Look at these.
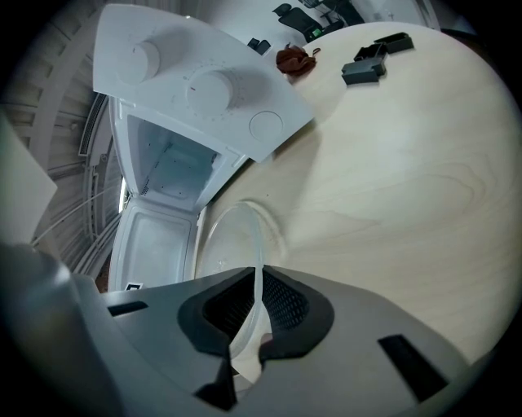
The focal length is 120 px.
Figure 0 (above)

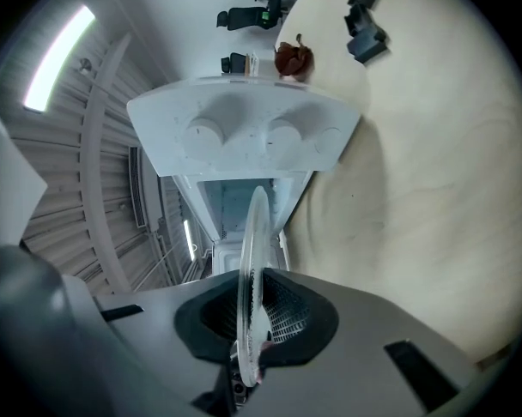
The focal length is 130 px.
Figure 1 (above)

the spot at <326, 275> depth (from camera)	0.229m
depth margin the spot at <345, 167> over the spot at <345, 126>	0.051m
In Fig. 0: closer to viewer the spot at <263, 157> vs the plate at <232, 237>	the spot at <263, 157>
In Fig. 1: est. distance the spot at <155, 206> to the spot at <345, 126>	3.111m
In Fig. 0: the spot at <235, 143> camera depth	0.139m
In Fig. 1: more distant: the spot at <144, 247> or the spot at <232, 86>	the spot at <144, 247>
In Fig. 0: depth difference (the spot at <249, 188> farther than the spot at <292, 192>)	0.082m
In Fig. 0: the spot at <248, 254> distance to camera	0.155m
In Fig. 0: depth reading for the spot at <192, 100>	0.076m
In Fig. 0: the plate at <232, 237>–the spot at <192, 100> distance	0.189m
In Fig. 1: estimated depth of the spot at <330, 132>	0.125m
